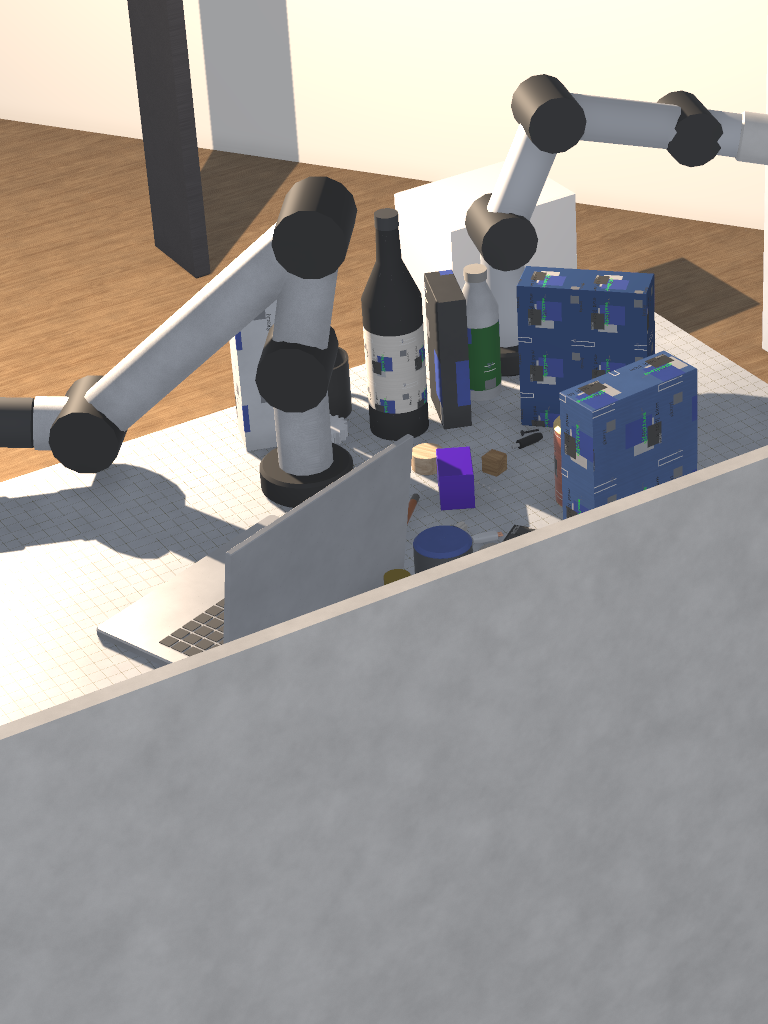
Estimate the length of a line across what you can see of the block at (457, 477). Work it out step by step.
True size ≈ 4.2 cm
Edge pixels: (438, 479), (473, 477)
Size in pixels = √((473 − 438)² + (479 − 477)²) = 35 px
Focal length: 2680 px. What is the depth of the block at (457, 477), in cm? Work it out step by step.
Distance = focal length × true size / size in pixels = 2680 × 4.2 / 35 = 321.6 cm
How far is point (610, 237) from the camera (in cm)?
589.9
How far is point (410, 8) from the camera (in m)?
6.003
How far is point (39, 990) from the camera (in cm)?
254.0
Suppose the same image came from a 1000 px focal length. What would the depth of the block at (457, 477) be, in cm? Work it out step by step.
Distance = focal length × true size / size in pixels = 1000 × 4.2 / 35 = 120.0 cm
